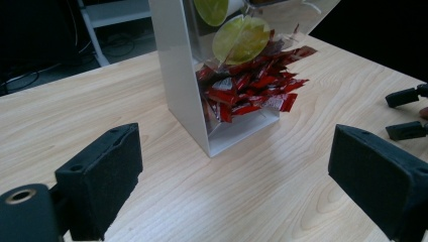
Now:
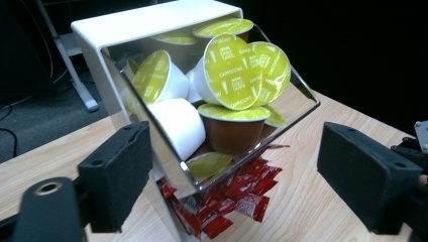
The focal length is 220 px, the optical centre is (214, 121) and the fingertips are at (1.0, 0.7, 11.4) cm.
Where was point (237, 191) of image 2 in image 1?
[267, 87]
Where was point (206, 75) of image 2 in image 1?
out of view
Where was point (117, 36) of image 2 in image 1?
out of view
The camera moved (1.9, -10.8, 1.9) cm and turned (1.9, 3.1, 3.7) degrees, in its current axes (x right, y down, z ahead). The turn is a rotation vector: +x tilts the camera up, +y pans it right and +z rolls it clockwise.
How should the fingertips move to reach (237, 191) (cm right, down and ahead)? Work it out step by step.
In image 1: (267, 87)
Lens distortion: small
With the camera's turn undone = (267, 87) rotated by (-1.9, -3.1, -3.7) degrees = (252, 92)
Shift in y = 92 − 191 = -99 px
Pixels from centre = 92 − 121 = -29 px
Depth = (focal length × move down − pixels from centre × move ahead) / shift = (220 × (-10.8) − (-29) × 1.9) / (-99) = (-2376 − (-55.1)) / (-99) = -2320.9 / (-99) = 23.4 cm
Right of the camera = (x − centre x) × depth / focal length = (237 − 214) × 23.4 / 220 = 2.4 cm
Down from the camera = (y − centre y) × depth / focal length = (191 − 121) × 23.4 / 220 = 7.4 cm
Offset = (right, down, depth) − fingertips = (2.4, 7.4, 23.4) − (1.0, 0.7, 11.4) = (1.4, 6.7, 12.0) cm
Would closing now pinch that exact spot? no
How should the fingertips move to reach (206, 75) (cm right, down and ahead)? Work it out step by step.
In image 1: out of view, so can't triangulate
Estimated depth ≈ 14.5 cm
Right of the camera = (x − centre x) × depth / focal length = (206 − 214) × 14.5 / 220 = -0.5 cm
Down from the camera = (y − centre y) × depth / focal length = (75 − 121) × 14.5 / 220 = -3.0 cm
Offset = (right, down, depth) − fingertips = (-0.5, -3.0, 14.5) − (1.0, 0.7, 11.4) = (-1.5, -3.7, 3.1) cm
Would closing now pinch that exact spot? no
